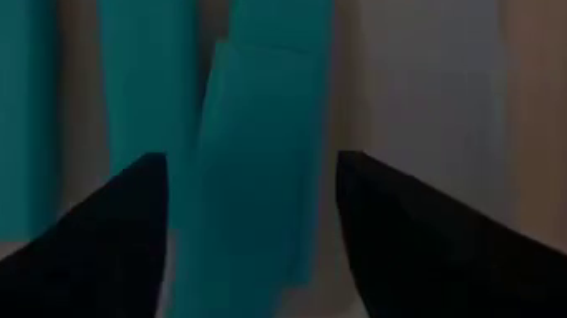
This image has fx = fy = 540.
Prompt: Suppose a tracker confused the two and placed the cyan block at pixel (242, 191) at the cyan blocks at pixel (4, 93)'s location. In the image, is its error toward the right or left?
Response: left

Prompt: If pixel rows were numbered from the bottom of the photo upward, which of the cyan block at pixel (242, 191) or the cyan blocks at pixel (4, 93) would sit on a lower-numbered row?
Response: the cyan block

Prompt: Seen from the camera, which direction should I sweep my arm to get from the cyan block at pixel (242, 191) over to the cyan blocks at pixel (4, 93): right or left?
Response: left

